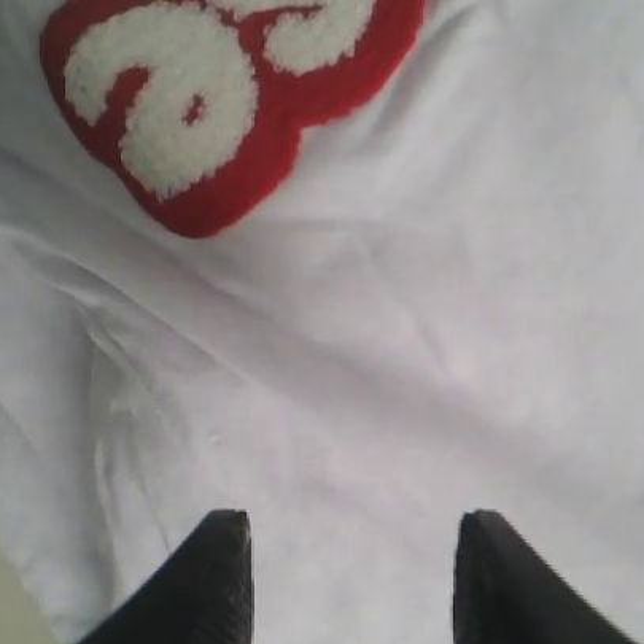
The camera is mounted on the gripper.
Operator: Move the end effector until it points at the logo near x=220, y=96 — how far in each direction, sideways and vertical? Report lengths in millimetres. Reply in plain English. Write 'N/A' for anything that's not in the picture.
Robot: Translate 29 mm to the left and 63 mm up.
